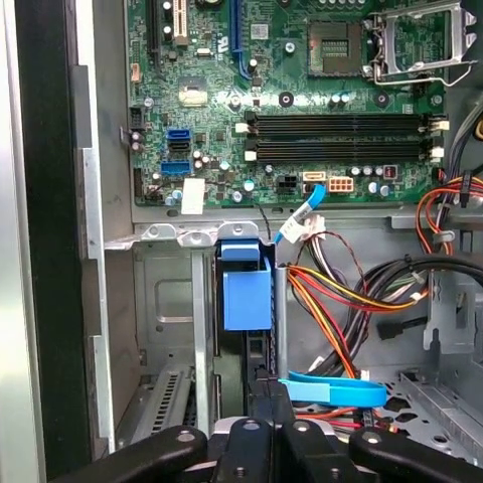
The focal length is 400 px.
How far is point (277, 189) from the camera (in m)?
0.310
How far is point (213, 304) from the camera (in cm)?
18.1
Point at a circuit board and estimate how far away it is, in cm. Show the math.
Location: (219, 69)
Endpoints: (130, 104), (442, 104)
Size in pixels = 442 - 130 = 312 px
True size: about 24.2 cm
Depth = focal length * true size / size in pixels = 400 * 24.2 / 312 = 31.0 cm
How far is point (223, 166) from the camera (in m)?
0.306
